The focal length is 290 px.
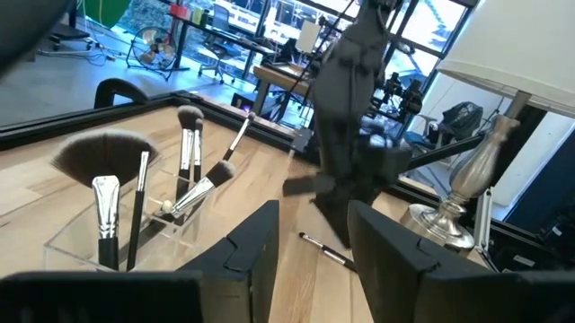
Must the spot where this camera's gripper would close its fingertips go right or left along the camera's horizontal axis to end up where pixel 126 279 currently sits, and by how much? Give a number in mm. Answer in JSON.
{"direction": "left", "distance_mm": 30}

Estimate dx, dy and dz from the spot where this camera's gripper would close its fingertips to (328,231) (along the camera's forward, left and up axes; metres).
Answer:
(0.337, -0.050, -0.085)

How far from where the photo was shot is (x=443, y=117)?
312.7 centimetres

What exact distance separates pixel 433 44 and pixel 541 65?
3.799m

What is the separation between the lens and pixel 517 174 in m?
3.404

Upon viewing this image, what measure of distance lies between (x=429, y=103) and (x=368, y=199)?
3736 mm

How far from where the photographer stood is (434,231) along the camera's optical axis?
0.500 m

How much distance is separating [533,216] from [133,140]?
10.942 ft

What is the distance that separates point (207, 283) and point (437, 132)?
3357 millimetres

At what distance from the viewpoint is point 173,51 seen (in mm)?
3595

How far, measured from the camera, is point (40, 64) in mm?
2707

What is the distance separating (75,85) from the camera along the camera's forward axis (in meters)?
2.553

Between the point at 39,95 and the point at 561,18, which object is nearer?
the point at 561,18

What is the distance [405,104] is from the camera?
171.2 centimetres

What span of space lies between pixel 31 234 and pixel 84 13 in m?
4.626

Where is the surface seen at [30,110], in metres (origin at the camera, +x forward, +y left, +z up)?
(1.942, 1.751, 0.361)

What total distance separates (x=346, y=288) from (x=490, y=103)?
358.5 centimetres

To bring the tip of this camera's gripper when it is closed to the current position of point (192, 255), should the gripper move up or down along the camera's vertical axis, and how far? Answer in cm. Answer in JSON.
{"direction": "down", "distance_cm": 7.9}

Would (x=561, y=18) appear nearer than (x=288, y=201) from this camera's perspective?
Yes

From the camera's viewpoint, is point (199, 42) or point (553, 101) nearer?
point (553, 101)

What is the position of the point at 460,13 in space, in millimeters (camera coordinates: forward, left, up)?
(3418, -2032, 1789)

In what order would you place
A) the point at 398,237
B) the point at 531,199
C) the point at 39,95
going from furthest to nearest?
1. the point at 531,199
2. the point at 39,95
3. the point at 398,237

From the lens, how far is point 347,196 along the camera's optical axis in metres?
0.340

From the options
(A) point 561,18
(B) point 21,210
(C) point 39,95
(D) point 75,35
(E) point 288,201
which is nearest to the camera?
(B) point 21,210

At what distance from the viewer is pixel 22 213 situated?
279mm

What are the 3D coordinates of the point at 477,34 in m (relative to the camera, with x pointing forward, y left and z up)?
(0.400, -0.261, 0.181)

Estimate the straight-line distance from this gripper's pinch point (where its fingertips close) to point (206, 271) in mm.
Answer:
59
